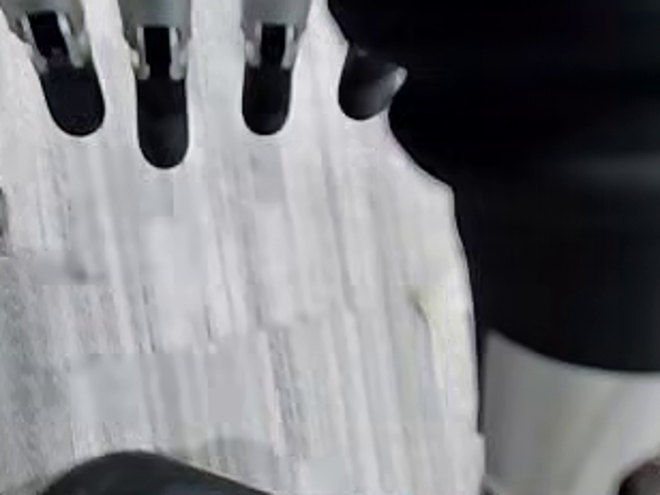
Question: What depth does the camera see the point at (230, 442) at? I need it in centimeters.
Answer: Looks like 54.9 cm.

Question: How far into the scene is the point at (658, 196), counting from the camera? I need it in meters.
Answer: The camera is 0.050 m from the point at (658, 196).

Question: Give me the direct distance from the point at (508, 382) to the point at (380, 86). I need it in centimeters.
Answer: Close to 11.0 cm.

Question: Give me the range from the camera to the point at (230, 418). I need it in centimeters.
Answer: 55.2 cm or so.

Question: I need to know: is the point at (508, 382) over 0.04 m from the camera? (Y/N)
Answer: Y

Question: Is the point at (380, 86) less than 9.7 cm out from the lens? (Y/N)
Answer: N

